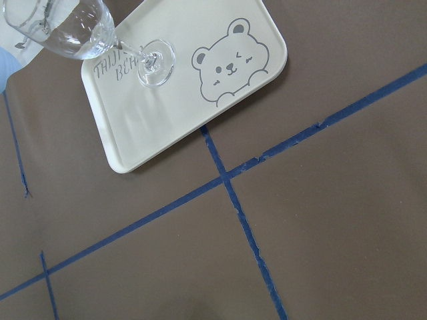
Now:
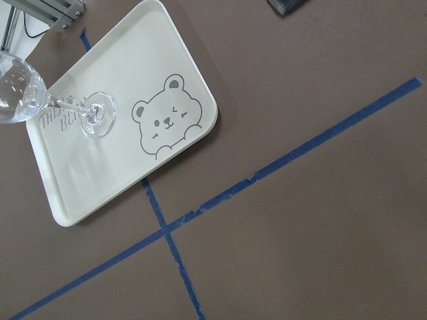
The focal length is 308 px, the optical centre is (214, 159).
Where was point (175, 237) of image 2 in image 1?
[235, 183]
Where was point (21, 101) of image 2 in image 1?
[90, 38]
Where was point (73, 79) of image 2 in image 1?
[130, 28]
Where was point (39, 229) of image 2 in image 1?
[92, 177]
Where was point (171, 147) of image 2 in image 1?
[233, 94]
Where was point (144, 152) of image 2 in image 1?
[204, 99]
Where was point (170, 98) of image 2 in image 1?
[234, 43]
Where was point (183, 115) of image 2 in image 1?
[247, 61]
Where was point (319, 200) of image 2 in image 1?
[397, 145]
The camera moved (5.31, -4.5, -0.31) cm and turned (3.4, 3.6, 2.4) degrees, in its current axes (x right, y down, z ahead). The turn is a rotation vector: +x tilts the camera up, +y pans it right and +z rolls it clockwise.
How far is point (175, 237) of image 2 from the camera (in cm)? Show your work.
Match in image 1: (235, 183)
Lens distortion: small
With the camera's turn undone = (235, 183) rotated by (-3.4, -3.6, -2.4) degrees = (217, 201)
Disparity in x = 217 - 175 = 42 px
Pixels from centre = 217 - 214 = 3 px
Depth = (focal length × move right - pixels from centre × move ahead) / disparity = (308 × 5.31 - 3 × (-0.31)) / 42 = (1635.48 - (-0.93)) / 42 = 1636.41 / 42 = 39.0 cm
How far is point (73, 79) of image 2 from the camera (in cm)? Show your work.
Match in image 1: (130, 28)
Lens distortion: small
With the camera's turn undone = (130, 28) rotated by (-3.4, -3.6, -2.4) degrees = (106, 51)
Disparity in x = 106 - 73 = 33 px
Pixels from centre = 106 - 214 = -108 px
Depth = (focal length × move right - pixels from centre × move ahead) / disparity = (308 × 5.31 - (-108) × (-0.31)) / 33 = (1635.48 - 33.48) / 33 = 1602 / 33 = 48.5 cm
